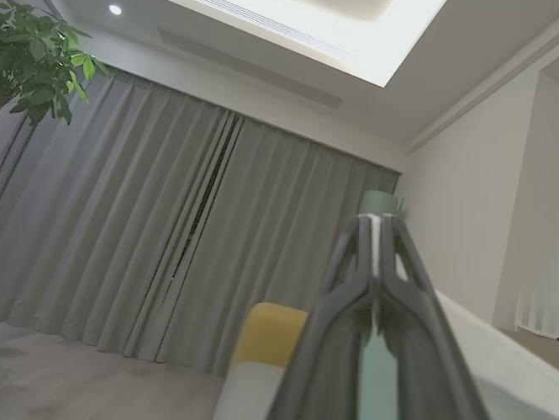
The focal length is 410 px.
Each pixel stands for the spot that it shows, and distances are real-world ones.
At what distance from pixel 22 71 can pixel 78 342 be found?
1.80 m

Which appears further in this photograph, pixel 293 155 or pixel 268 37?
pixel 293 155

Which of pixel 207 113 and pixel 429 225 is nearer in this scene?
pixel 429 225

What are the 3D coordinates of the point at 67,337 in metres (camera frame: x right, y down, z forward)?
(-1.429, 0.878, 3.196)

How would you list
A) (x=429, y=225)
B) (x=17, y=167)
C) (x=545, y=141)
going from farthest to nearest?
(x=17, y=167)
(x=429, y=225)
(x=545, y=141)

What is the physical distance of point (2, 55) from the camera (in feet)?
8.24

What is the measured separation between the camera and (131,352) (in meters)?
3.21

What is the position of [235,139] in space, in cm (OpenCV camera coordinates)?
(-34.8, -58.7, 354.4)

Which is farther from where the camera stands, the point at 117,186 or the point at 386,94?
the point at 117,186

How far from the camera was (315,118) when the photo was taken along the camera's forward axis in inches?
140.18

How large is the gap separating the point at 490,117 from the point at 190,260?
7.842ft

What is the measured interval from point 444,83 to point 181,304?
247.5 cm

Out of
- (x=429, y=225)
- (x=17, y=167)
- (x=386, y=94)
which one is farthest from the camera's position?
(x=17, y=167)

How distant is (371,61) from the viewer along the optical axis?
9.133 ft

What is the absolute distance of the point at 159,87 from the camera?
3558 mm

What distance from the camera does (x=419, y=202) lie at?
2.88m

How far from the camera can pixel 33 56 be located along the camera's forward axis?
8.244 feet

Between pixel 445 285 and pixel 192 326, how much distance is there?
6.510ft

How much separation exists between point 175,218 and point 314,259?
1122mm

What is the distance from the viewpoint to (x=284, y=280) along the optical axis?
3.38 metres

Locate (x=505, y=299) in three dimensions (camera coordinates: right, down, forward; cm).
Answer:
(94.1, 38.2, 158.9)

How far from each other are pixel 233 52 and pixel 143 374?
231.7 cm

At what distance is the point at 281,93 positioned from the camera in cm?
355.1
